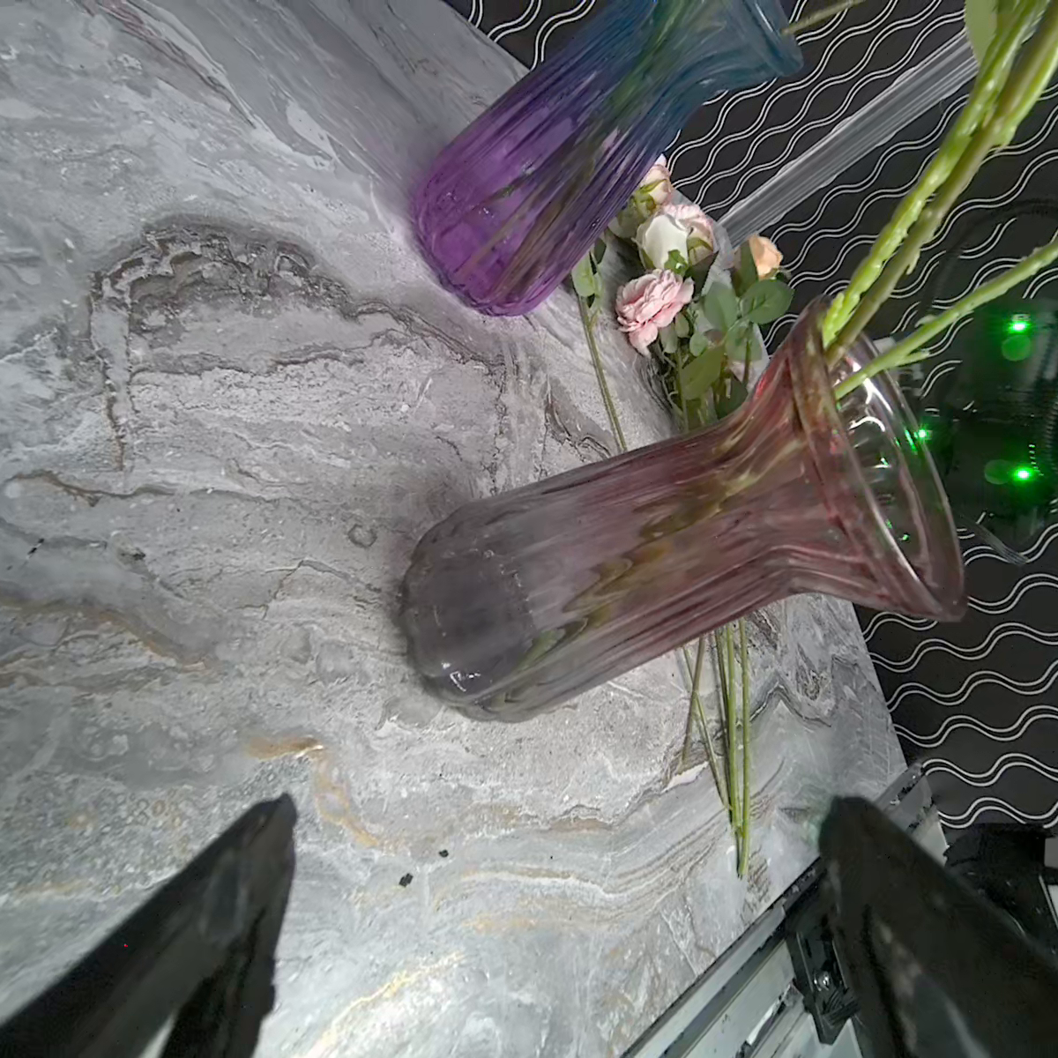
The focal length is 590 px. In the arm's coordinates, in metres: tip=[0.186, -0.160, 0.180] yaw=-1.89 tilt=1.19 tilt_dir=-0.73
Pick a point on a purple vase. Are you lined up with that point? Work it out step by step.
Purple vase: at (540, 170)
Where the gripper would land if lowered vertically: (215, 863)
Gap right in the picture ≈ 0.052 m
Gap up in the picture ≈ 0.318 m
Picture right, in the arm's axes = (cos(yaw), sin(yaw)) = (cos(-1.89), sin(-1.89)) = (-0.314, -0.949)
Picture up, in the arm's axes = (-sin(yaw), cos(yaw)) = (0.949, -0.314)
Move = gap right × picture right + gap up × picture up = 0.052 × (-0.314, -0.949) + 0.318 × (0.949, -0.314) = (0.285, -0.149) m
Goal = tip + move = (0.186, -0.160) + (0.285, -0.149) = (0.471, -0.309) m
Length of the move = √(0.285² + (-0.149)²) = 0.322 m
Lined up (within 0.02 m)? 0.322 ≥ 0.02, so no
